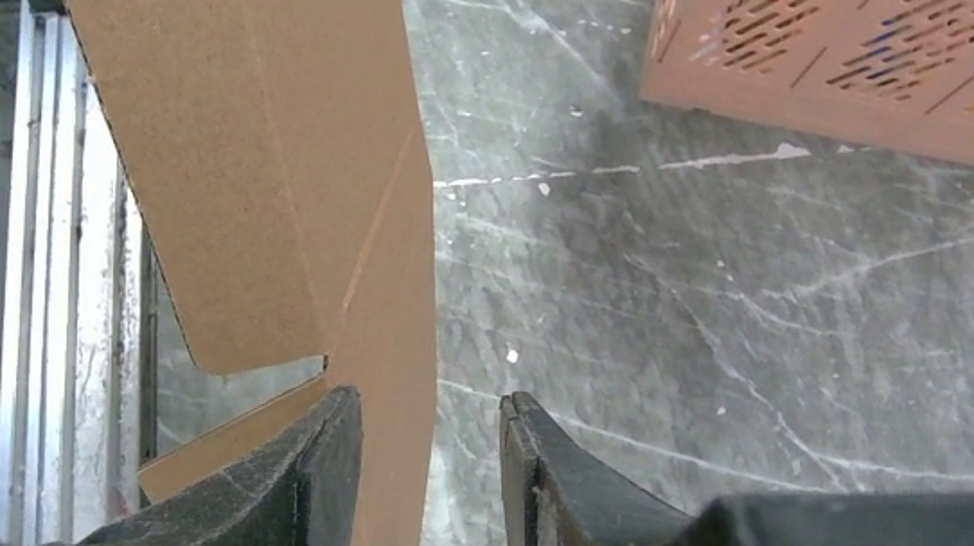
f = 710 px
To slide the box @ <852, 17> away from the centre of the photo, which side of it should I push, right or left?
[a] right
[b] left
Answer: [b] left
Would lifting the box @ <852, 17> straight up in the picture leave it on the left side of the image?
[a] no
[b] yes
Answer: [a] no
